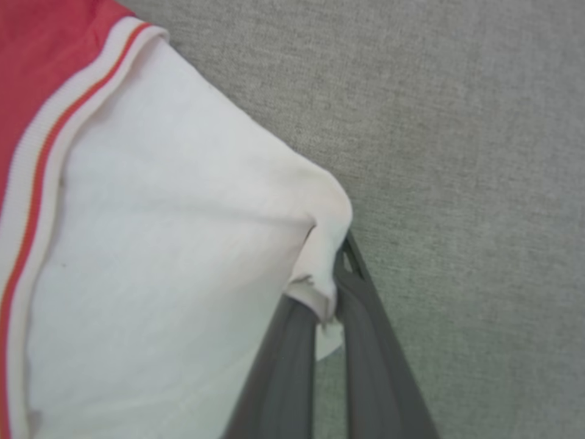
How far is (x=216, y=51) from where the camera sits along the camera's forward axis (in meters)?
0.116

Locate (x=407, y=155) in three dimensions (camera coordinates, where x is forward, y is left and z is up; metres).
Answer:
(0.114, -0.046, 0.026)

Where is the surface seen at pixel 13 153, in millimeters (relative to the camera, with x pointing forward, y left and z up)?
(111, 98, 23)

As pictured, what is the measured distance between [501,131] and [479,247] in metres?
0.051

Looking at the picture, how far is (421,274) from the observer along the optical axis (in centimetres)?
11.2

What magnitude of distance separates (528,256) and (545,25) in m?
0.109

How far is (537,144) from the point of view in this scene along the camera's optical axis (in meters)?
0.116

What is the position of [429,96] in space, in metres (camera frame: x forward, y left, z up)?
(0.116, -0.056, 0.051)

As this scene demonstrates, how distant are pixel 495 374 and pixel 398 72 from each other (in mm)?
130

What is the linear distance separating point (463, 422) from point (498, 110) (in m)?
0.130

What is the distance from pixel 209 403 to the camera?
0.108m

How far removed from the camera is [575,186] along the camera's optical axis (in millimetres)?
115

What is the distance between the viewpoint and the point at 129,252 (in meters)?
0.114

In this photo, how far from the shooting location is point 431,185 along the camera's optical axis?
0.114 meters

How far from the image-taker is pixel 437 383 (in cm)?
11.1

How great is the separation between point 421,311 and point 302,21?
0.411 ft

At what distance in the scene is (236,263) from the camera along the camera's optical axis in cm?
11.2

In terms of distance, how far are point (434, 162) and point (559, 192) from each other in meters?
0.059
